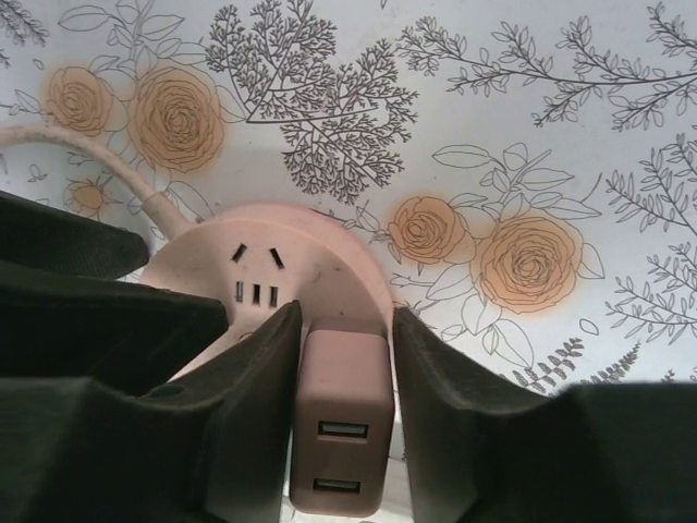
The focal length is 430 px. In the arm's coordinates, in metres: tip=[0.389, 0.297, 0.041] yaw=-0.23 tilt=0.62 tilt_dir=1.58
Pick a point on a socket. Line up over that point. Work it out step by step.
Socket: pixel (272, 245)
Going straight down, the gripper lands at: (345, 314)
Gap right in the image ≈ -0.025 m
Gap up in the image ≈ 0.025 m
Image right, in the arm's axes = (cos(yaw), sin(yaw)) = (cos(-0.23), sin(-0.23)) = (0.974, -0.228)
Image up, in the arm's axes = (-sin(yaw), cos(yaw)) = (0.228, 0.974)
Move = gap right × image right + gap up × image up = -0.025 × (0.974, -0.228) + 0.025 × (0.228, 0.974) = (-0.019, 0.030) m
Goal = tip + move = (0.389, 0.297) + (-0.019, 0.030) = (0.370, 0.327) m
Distance to move = √((-0.019)² + 0.030²) = 0.036 m
Lined up before the move (within 0.02 m)? 0.036 ≥ 0.02, so no
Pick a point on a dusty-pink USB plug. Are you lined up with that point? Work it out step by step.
Dusty-pink USB plug: pixel (340, 403)
Going straight down, the gripper lands at: (345, 314)
Gap right in the image ≈ 0.006 m
Gap up in the image ≈ -0.007 m
Image right, in the arm's axes = (cos(yaw), sin(yaw)) = (cos(-0.23), sin(-0.23)) = (0.974, -0.228)
Image up, in the arm's axes = (-sin(yaw), cos(yaw)) = (0.228, 0.974)
Move = gap right × image right + gap up × image up = 0.006 × (0.974, -0.228) + (-0.007) × (0.228, 0.974) = (0.004, -0.008) m
Goal = tip + move = (0.389, 0.297) + (0.004, -0.008) = (0.393, 0.289) m
Distance to move = √(0.004² + (-0.008)²) = 0.009 m
Lined up (within 0.02 m)? 0.009 < 0.02, so yes
